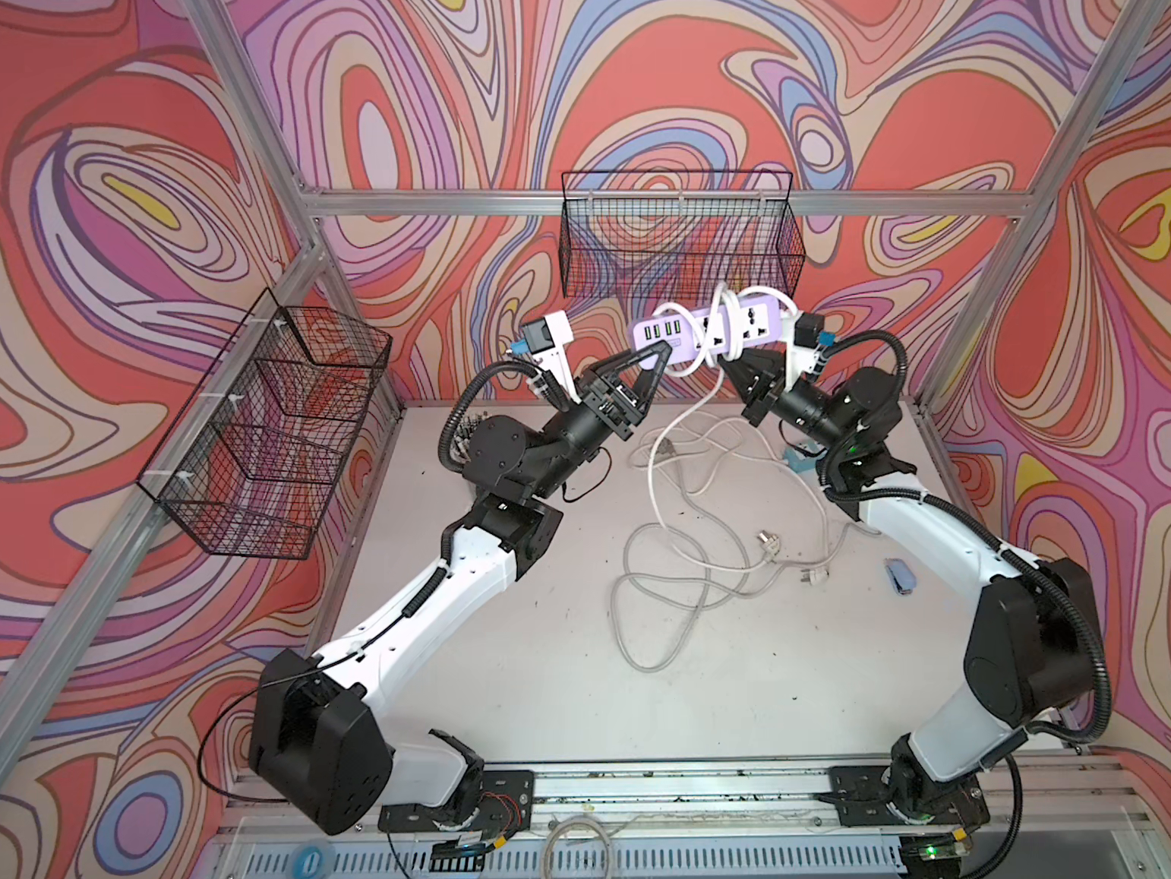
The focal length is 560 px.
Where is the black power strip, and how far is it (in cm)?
(699, 537), 101.2 cm
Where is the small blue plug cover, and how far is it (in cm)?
(900, 576), 93.4 cm
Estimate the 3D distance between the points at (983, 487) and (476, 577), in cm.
99.2
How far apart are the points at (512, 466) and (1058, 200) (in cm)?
97.0
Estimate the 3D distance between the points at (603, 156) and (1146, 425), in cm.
85.2
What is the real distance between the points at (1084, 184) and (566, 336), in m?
0.842
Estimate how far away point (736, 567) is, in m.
0.976
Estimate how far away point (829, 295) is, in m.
1.080
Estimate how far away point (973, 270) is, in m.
1.030
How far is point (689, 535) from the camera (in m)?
1.011
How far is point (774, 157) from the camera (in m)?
0.888
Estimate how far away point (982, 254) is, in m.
1.006
